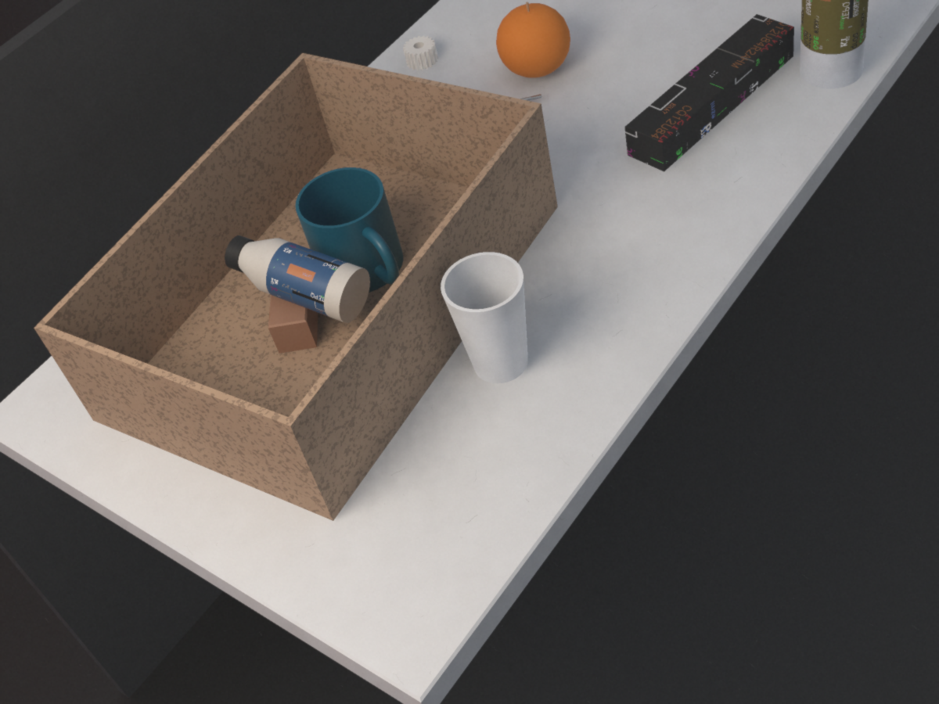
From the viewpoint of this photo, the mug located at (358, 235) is one hundred seven centimetres away.
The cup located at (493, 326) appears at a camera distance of ninety-six centimetres.
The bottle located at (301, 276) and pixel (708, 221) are thirty-seven centimetres apart.
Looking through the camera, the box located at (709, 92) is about one hundred seventeen centimetres away.
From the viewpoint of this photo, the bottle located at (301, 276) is one hundred four centimetres away.
